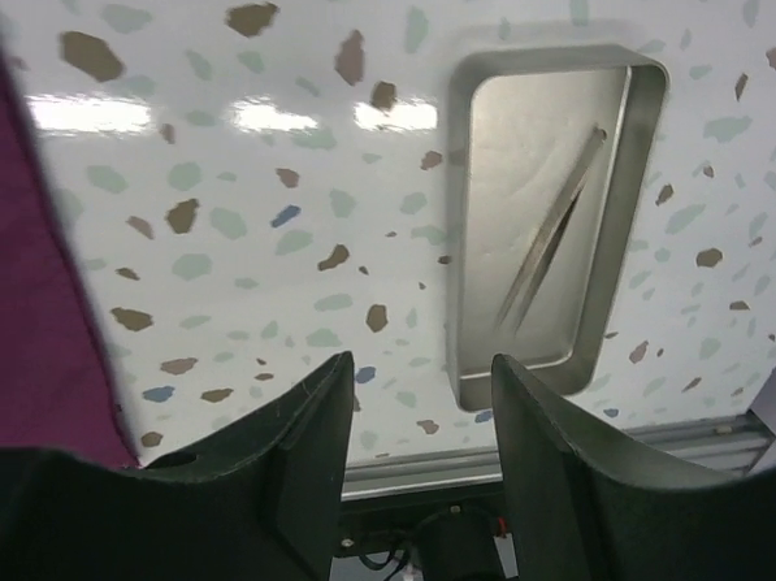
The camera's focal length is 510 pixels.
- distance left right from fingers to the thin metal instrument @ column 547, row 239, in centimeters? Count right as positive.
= 6.8
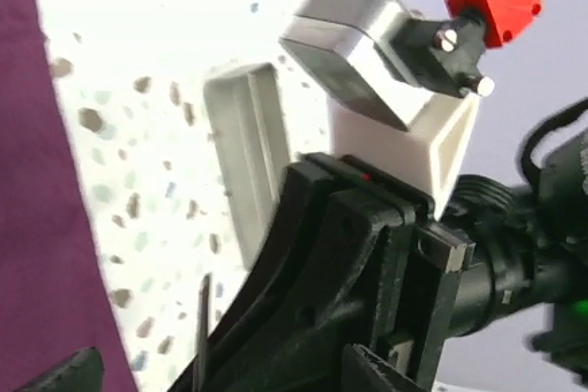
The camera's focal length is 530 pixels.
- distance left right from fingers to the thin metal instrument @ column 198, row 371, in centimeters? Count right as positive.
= -1.1
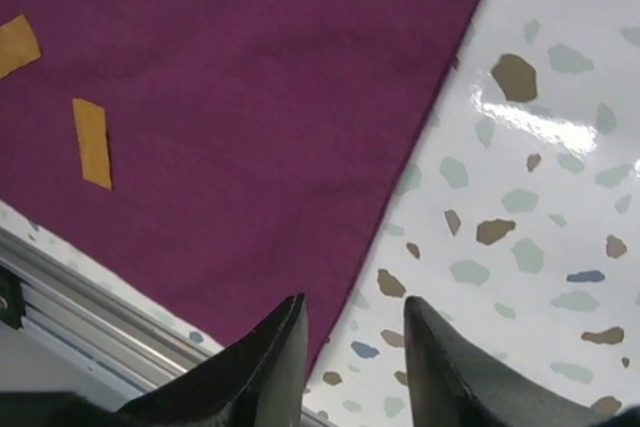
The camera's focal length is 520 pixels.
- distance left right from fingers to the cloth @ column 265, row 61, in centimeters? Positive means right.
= -4.4
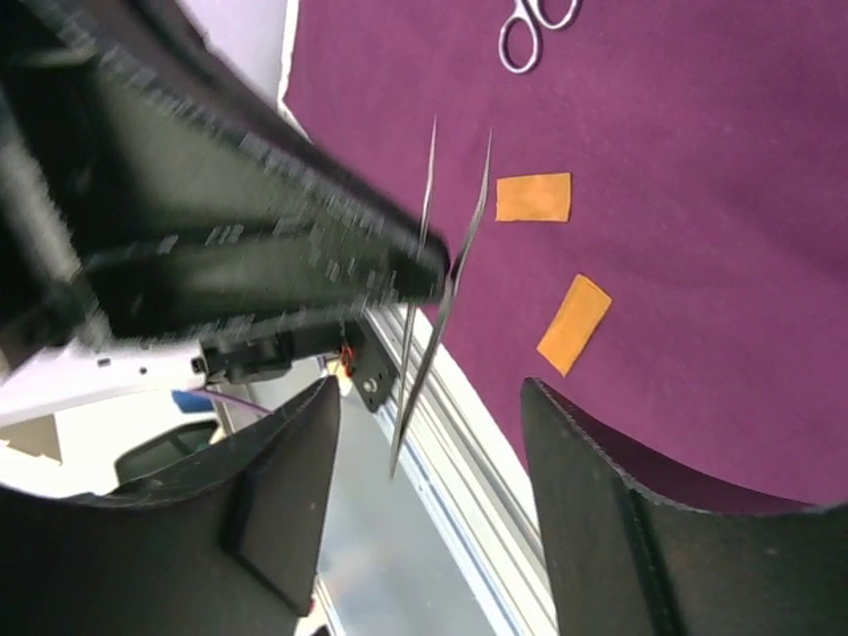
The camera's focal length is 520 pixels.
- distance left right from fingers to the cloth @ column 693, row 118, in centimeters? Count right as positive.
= 10.7
